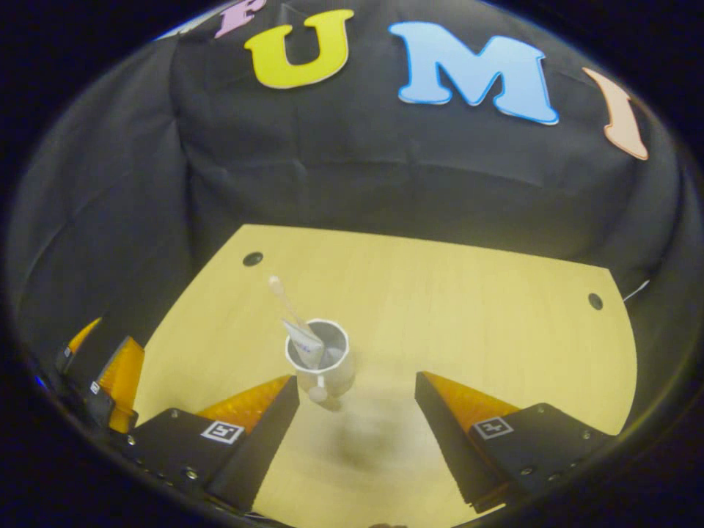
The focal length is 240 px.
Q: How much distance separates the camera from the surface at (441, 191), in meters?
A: 0.52 m
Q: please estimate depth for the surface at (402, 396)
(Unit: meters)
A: 0.31 m
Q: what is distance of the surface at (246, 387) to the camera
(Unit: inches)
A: 13 in
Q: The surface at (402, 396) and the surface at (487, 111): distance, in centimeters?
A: 64 cm
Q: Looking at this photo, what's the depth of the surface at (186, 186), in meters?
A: 0.79 m
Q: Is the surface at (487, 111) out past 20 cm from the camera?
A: yes
